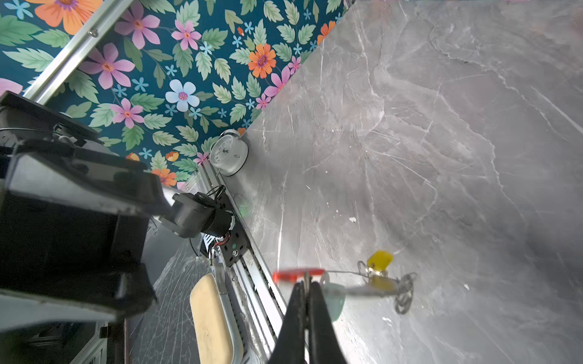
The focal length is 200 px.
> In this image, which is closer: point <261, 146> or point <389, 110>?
point <389, 110>
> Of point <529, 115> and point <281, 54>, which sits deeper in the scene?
point <281, 54>
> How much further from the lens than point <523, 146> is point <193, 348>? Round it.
13 centimetres
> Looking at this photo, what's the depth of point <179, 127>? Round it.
65 centimetres
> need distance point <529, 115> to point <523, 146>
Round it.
5 centimetres
